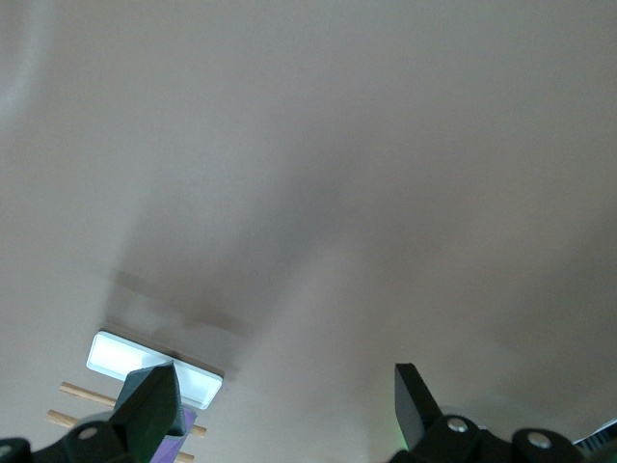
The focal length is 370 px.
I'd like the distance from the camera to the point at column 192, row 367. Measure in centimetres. 66.2
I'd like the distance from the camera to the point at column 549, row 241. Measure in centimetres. 50.8
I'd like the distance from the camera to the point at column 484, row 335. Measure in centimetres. 60.1
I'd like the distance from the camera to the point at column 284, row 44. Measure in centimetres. 40.6
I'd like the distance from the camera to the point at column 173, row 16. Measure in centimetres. 39.7
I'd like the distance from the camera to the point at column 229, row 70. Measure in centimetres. 42.1
